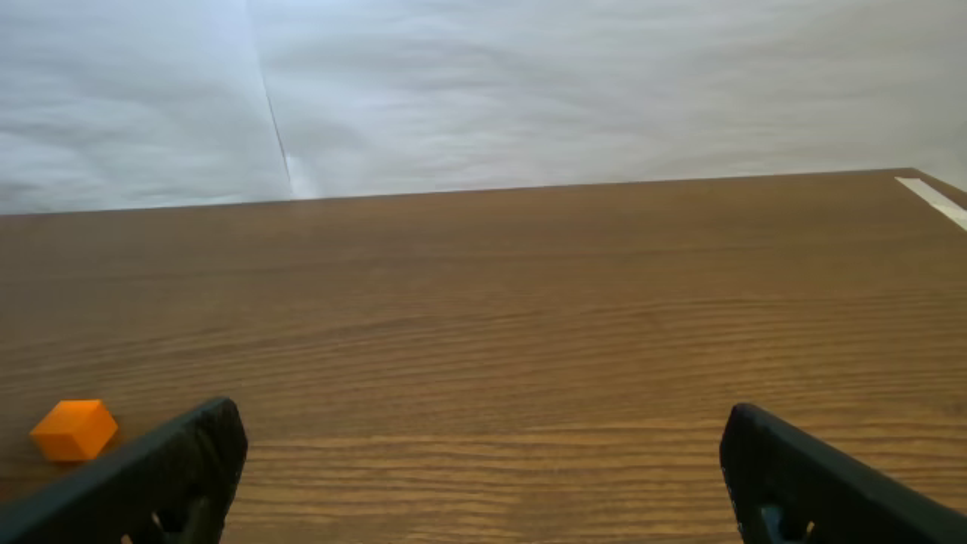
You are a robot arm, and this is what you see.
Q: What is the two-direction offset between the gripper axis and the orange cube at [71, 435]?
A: left by 25.0 centimeters, down by 15.0 centimeters
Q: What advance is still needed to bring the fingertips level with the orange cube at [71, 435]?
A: 13.7 centimeters
